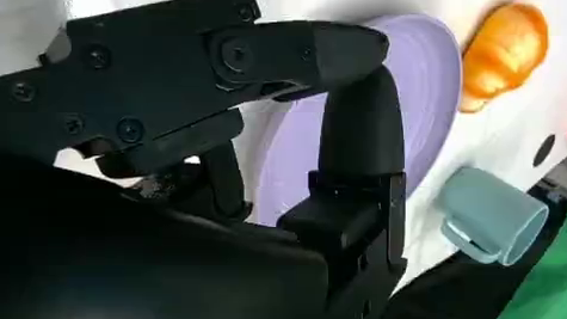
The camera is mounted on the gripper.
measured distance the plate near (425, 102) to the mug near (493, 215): 16.9 centimetres
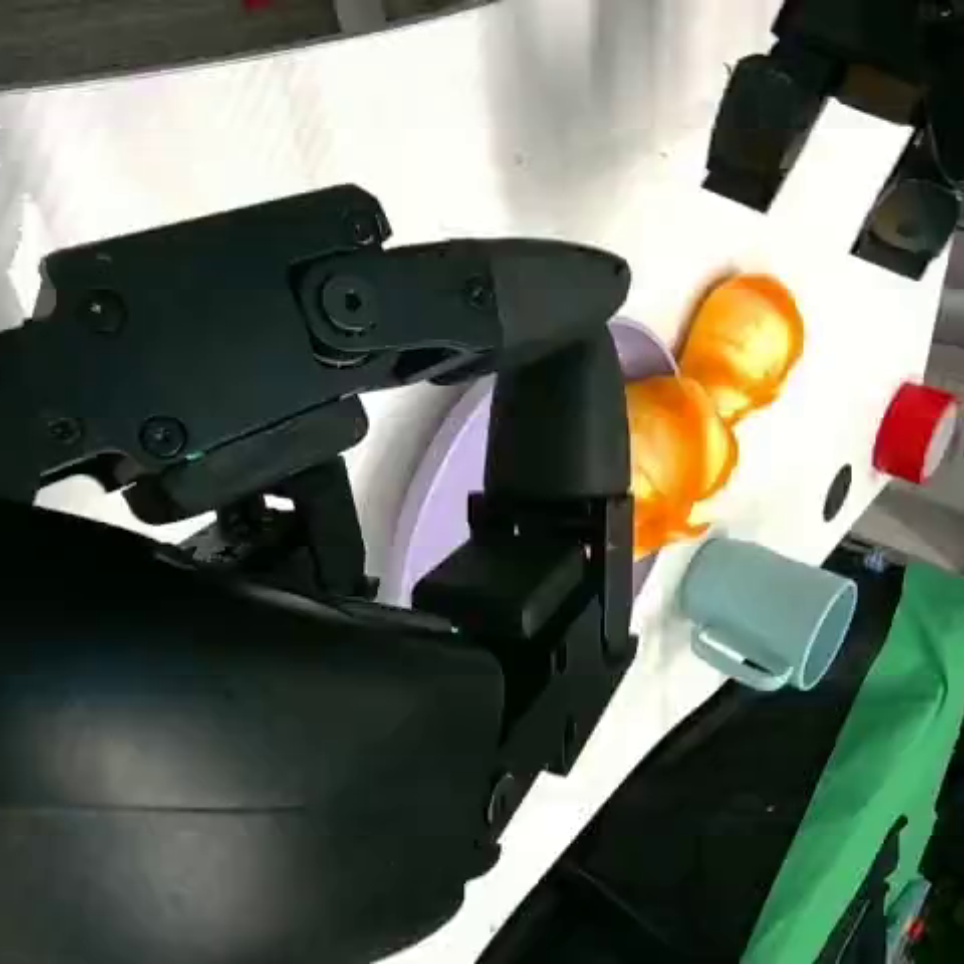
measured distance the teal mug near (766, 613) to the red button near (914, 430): 35.3 centimetres
